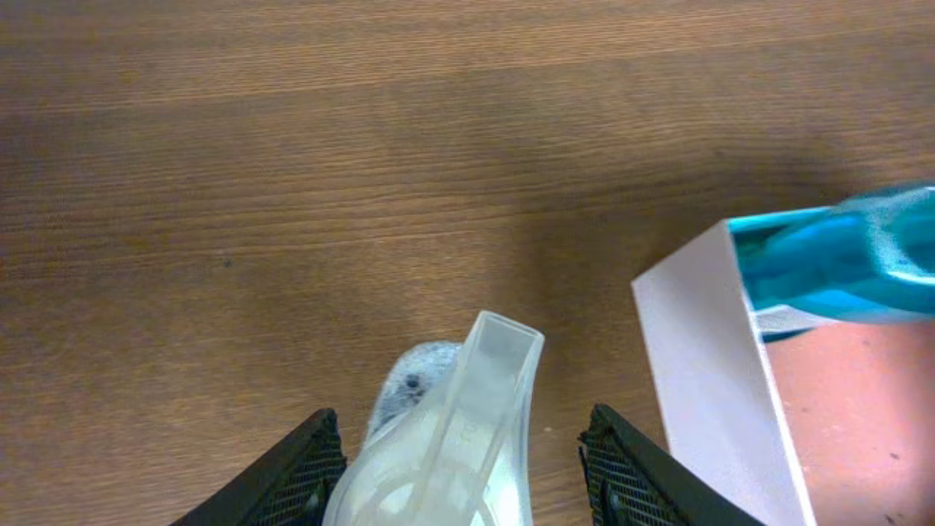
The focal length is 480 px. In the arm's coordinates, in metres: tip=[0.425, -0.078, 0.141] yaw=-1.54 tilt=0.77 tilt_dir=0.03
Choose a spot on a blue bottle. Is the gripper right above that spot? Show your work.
Blue bottle: at (842, 269)
Spot straight below the gripper: (464, 424)
Gap right in the picture ≈ 0.104 m
Gap up in the picture ≈ 0.042 m
Picture right, in the arm's axes = (cos(yaw), sin(yaw)) = (cos(-1.54), sin(-1.54)) = (0.031, -1.000)
Picture up, in the arm's axes = (-sin(yaw), cos(yaw)) = (1.000, 0.031)
Move = gap right * picture right + gap up * picture up = 0.104 * (0.031, -1.000) + 0.042 * (1.000, 0.031) = (0.045, -0.103) m
New position = tip + move = (0.425, -0.078) + (0.045, -0.103) = (0.470, -0.181) m
Distance to move = sqrt(0.045^2 + (-0.103)^2) = 0.112 m
Lined up (within 0.02 m)? 0.112 >= 0.02, so no
